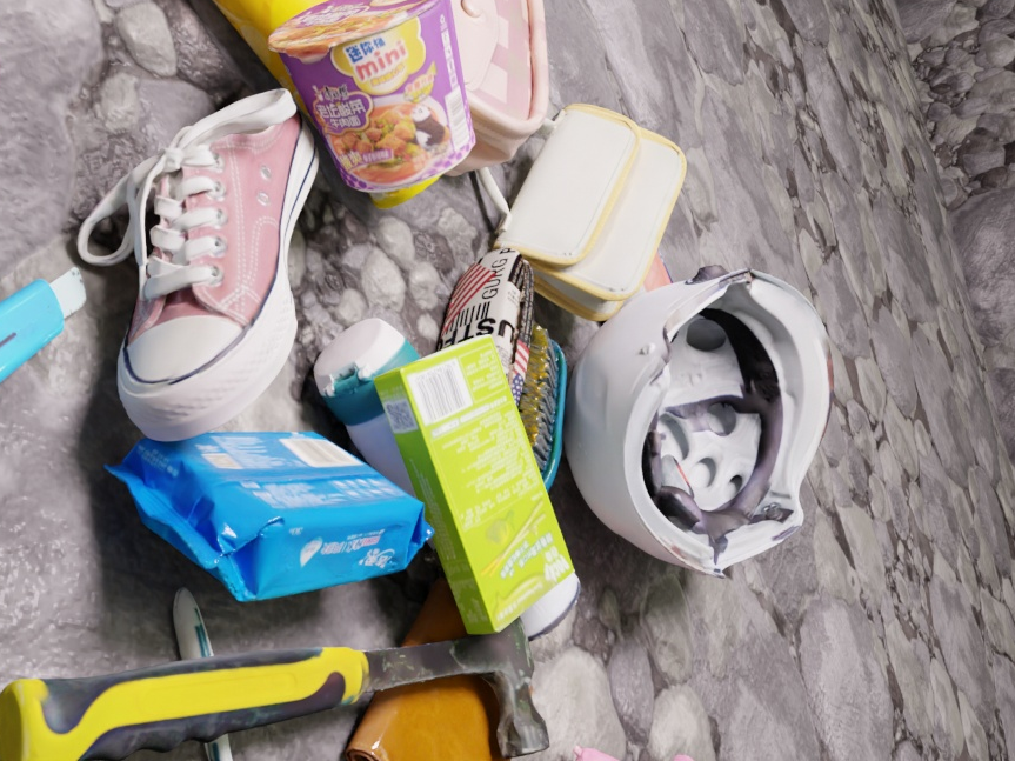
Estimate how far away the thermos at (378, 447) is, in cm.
67.7
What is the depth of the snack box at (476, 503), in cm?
62.7
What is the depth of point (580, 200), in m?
0.844
